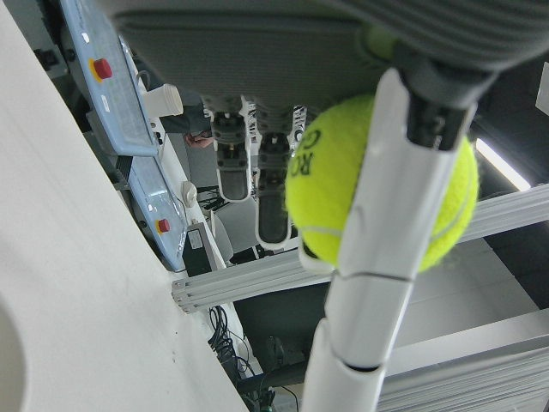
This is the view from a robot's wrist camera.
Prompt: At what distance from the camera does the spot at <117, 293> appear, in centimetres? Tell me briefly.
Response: Along the camera's viewing axis, the spot at <117, 293> is 46.5 centimetres out.

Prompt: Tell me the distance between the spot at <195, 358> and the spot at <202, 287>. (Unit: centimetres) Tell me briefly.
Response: Taking depth into account, the spot at <195, 358> and the spot at <202, 287> are 13.2 centimetres apart.

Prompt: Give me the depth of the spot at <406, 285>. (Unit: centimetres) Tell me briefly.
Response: The range from the camera to the spot at <406, 285> is 8.1 centimetres.

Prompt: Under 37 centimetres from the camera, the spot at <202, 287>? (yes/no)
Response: no

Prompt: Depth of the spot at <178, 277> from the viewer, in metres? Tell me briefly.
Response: The camera sees the spot at <178, 277> at a depth of 0.736 metres.

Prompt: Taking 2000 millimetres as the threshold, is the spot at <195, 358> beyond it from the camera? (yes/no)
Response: no

